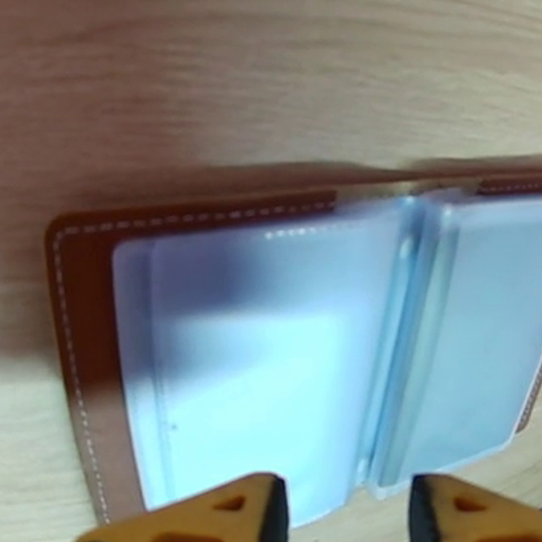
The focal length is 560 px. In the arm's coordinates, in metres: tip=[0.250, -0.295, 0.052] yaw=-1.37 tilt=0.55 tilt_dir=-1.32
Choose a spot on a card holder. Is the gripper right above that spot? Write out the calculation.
Card holder: at (339, 339)
Where the gripper would land: (267, 388)
Offset right in the picture: about 0.018 m
Offset up in the picture: about 0.008 m
Picture right, in the arm's axes = (cos(yaw), sin(yaw)) = (cos(-1.37), sin(-1.37)) = (0.199, -0.980)
Picture up, in the arm's axes = (-sin(yaw), cos(yaw)) = (0.980, 0.199)
Move = offset right * picture right + offset up * picture up = 0.018 * (0.199, -0.980) + 0.008 * (0.980, 0.199) = (0.011, -0.016) m
New position = tip + move = (0.250, -0.295) + (0.011, -0.016) = (0.261, -0.311) m
Length of the move = sqrt(0.011^2 + (-0.016)^2) = 0.019 m
Lined up (within 0.02 m)? 0.019 < 0.02, so yes
